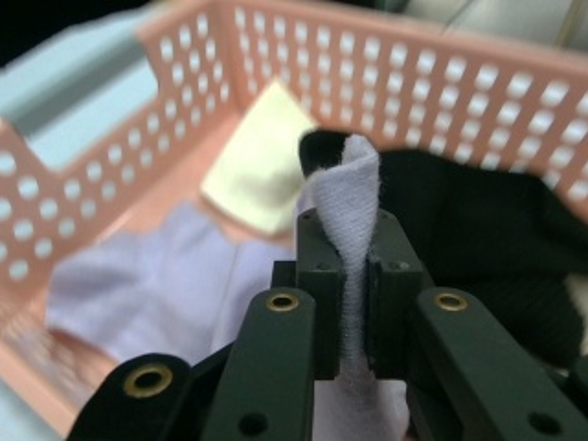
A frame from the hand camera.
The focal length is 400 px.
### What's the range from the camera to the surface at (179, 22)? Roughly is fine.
Roughly 0.23 m

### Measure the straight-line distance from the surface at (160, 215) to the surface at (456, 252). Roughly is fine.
Roughly 0.17 m

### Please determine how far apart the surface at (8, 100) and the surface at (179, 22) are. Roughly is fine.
Roughly 0.21 m

